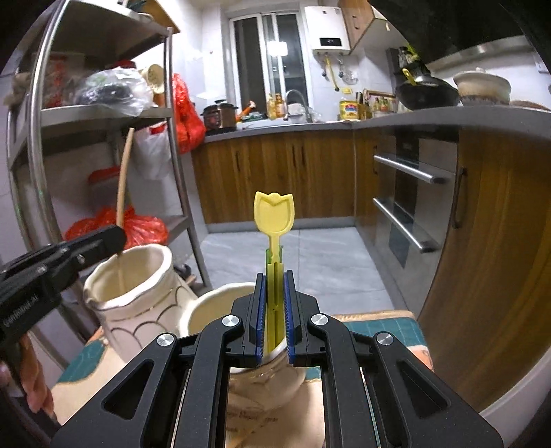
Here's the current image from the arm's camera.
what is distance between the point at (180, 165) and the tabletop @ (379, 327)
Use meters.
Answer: 0.791
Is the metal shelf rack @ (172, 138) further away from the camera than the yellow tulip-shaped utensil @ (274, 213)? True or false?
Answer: True
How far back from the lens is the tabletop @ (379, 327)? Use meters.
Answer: 0.203
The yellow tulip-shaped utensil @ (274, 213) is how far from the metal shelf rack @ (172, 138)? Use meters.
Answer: 0.736
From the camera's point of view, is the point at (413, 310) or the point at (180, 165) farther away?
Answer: point at (180, 165)
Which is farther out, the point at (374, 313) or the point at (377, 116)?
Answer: point at (377, 116)
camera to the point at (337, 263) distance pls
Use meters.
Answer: 1.197
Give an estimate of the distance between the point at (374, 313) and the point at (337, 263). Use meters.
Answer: 1.004
